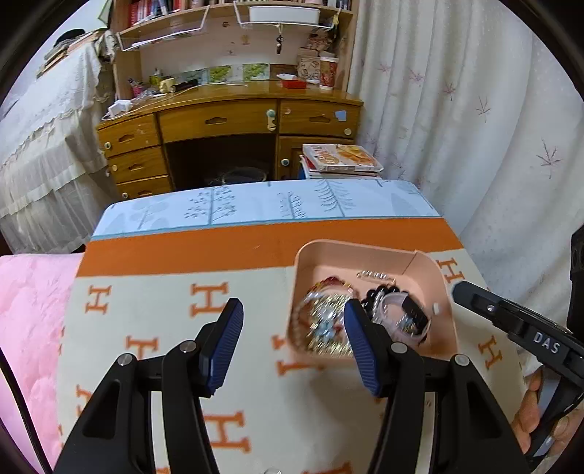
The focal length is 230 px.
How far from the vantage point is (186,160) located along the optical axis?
3.342 feet

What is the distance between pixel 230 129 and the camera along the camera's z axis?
0.785 metres

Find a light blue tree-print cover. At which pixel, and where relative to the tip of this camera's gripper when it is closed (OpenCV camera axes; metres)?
[255,208], offset (-0.056, -0.097, 0.218)

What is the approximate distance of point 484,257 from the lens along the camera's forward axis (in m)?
0.344

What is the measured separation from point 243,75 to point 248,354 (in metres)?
1.389

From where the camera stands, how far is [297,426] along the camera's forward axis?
15.9 cm

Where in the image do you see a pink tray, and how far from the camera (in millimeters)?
[412,261], 254 millimeters

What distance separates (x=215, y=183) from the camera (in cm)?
112.2

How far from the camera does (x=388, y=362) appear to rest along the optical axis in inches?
2.74

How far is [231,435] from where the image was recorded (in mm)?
147

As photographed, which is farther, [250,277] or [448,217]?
[448,217]

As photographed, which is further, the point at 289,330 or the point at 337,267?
the point at 337,267

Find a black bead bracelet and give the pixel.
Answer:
[379, 291]

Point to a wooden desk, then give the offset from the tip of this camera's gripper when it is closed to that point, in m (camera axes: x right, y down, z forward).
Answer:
(226, 120), offset (-0.252, -0.532, 0.626)

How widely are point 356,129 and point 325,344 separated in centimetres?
91.2

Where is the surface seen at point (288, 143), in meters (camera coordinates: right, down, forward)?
(-0.009, -0.434, 0.871)

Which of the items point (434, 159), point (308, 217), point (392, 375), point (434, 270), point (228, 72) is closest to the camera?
point (392, 375)

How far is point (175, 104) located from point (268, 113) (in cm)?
37.7

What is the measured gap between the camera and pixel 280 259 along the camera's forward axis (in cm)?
28.5

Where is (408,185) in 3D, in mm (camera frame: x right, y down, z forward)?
(264, -139, 441)

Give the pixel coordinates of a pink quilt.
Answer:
[29,328]

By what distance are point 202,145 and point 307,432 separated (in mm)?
1209

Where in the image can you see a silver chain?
[376,274]
